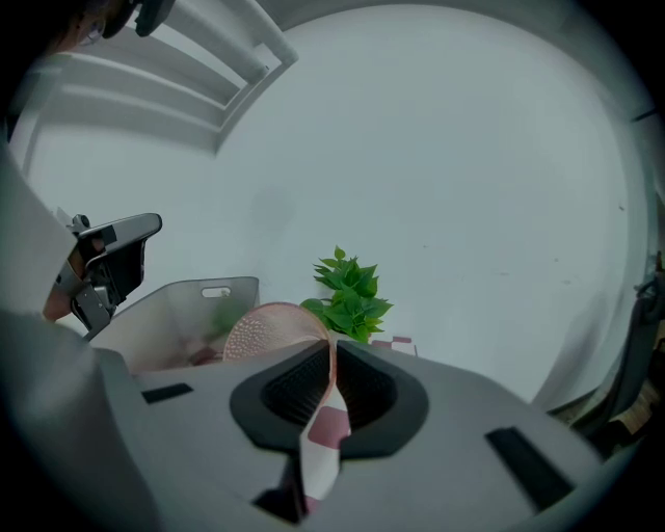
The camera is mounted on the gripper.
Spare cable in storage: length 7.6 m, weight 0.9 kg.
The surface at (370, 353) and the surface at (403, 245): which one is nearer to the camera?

surface at (370, 353)

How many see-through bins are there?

One

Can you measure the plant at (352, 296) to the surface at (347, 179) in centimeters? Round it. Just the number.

36

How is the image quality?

The image is fairly clear, with wide-angle distortion and dark corners.

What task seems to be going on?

A gripper seems to be handling a thin pinkish object above a white surface.

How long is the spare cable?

7.6 m

